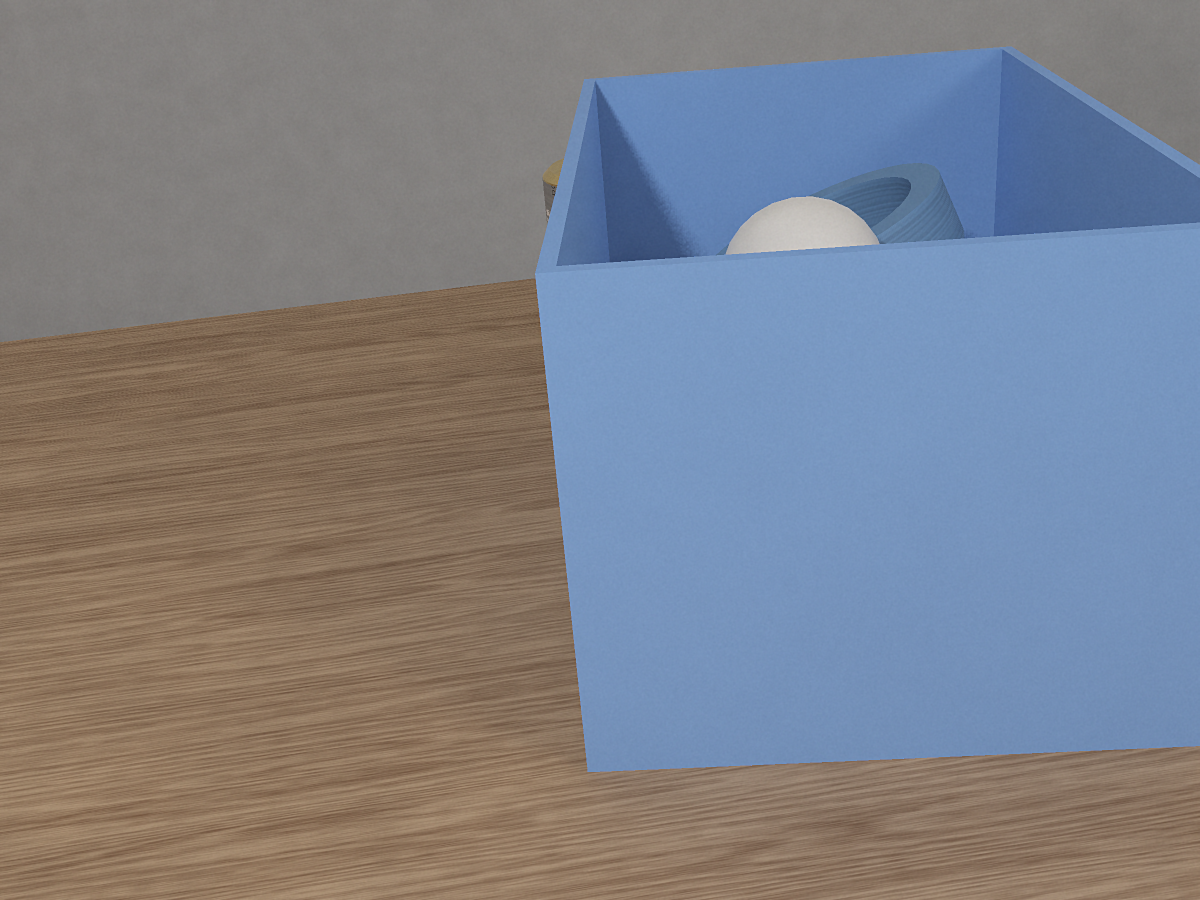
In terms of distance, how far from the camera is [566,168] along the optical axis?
471 millimetres

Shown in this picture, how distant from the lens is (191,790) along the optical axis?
44.3 cm

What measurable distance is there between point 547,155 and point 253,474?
2.265 metres

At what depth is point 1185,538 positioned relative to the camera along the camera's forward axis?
391 mm

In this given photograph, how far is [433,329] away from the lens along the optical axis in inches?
33.04

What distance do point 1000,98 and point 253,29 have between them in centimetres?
237.2

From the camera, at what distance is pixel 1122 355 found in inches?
14.46

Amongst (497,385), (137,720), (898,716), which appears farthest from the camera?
(497,385)

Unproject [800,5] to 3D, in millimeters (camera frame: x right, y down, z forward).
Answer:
(410, -908, 2722)

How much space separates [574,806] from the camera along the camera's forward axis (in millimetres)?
420

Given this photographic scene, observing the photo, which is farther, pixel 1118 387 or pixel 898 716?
pixel 898 716

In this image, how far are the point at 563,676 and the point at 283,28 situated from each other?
2.498m

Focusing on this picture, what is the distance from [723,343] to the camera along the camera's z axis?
37.0cm

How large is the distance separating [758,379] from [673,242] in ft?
0.981

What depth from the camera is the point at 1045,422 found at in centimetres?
37.7

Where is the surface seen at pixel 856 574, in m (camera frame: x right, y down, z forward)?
(0.077, 0.037, 0.400)

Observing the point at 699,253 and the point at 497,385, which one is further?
the point at 497,385

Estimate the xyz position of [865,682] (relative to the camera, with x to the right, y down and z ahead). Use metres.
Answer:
(0.083, 0.073, 0.416)

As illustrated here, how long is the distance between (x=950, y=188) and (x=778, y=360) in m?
0.315

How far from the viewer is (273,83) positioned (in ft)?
9.046

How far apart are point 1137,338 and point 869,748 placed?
6.04 inches

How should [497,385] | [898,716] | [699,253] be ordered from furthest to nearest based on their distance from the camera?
[497,385] > [699,253] > [898,716]

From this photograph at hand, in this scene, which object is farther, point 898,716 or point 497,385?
point 497,385
